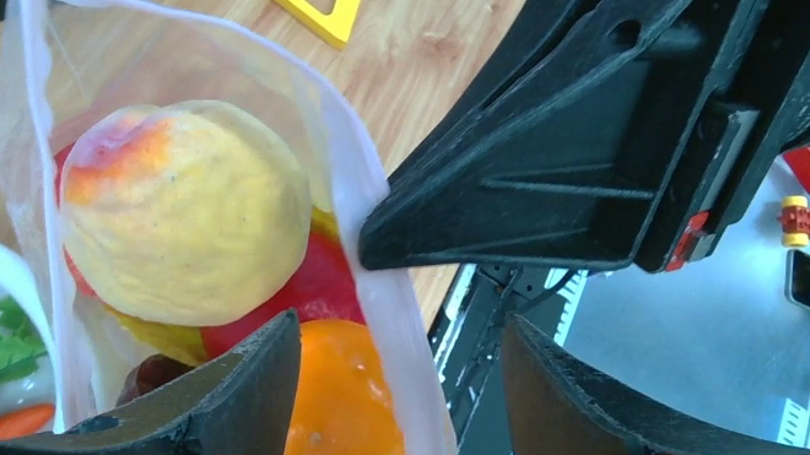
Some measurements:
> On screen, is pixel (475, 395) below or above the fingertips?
Below
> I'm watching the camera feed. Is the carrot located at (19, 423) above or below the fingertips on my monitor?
Below
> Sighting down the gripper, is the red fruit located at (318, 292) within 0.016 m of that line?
No
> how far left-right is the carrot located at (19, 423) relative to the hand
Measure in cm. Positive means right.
-24.0
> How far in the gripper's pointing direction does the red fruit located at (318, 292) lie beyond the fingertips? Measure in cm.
2.3
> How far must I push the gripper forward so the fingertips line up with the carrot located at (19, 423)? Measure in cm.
4.5
